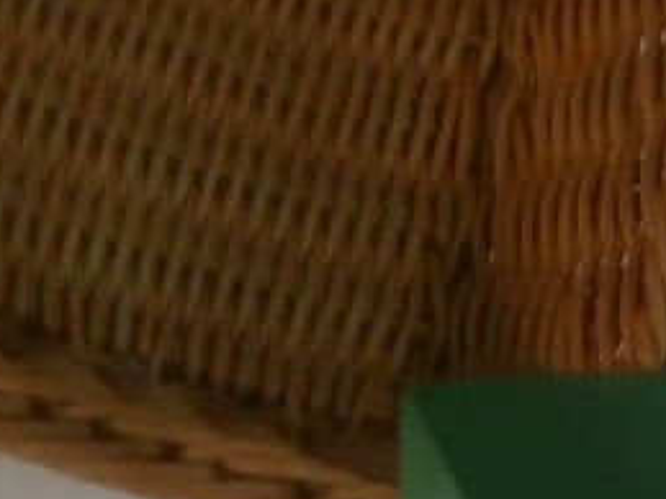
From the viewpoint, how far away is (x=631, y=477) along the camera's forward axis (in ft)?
0.364

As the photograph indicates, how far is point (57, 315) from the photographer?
310mm

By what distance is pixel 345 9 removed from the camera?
34.9 cm

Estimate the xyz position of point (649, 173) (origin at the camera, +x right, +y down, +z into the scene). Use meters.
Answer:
(0.058, -0.014, 0.300)

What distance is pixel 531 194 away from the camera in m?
0.327

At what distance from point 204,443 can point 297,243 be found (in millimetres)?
83

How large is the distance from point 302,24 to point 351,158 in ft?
0.107

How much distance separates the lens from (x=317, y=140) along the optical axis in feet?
1.108

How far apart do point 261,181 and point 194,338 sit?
0.125 ft

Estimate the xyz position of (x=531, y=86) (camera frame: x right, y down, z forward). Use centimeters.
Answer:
(4.2, -3.5, 34.6)

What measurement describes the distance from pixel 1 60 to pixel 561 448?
0.230 metres

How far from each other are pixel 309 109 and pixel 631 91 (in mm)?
67

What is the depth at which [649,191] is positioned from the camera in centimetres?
29.8

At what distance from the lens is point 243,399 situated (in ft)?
1.029

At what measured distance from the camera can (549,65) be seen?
1.121ft

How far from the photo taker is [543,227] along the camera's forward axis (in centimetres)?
32.0

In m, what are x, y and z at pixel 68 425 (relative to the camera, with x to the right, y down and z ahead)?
(-0.042, 0.028, 0.249)

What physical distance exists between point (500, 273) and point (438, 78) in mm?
50
